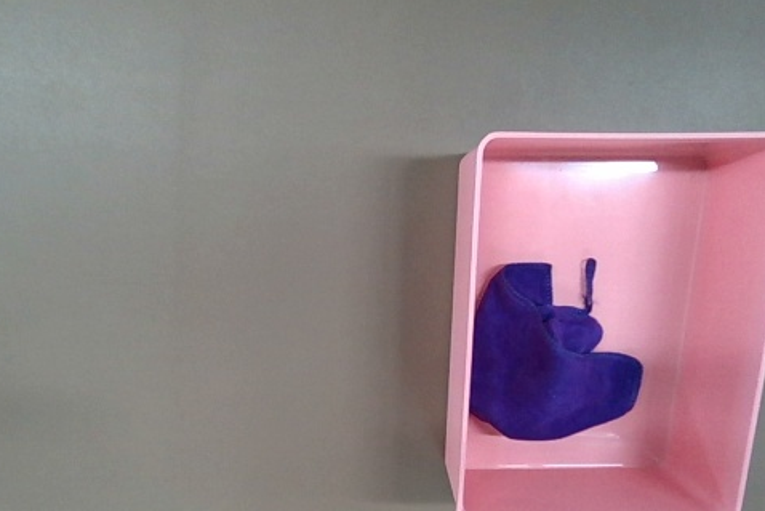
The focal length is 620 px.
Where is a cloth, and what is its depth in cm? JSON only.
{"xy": [540, 369], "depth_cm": 54.4}
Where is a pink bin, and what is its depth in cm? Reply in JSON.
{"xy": [760, 346], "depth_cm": 49.5}
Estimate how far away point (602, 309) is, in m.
0.576
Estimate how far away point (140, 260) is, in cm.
56.4
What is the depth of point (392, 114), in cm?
53.4
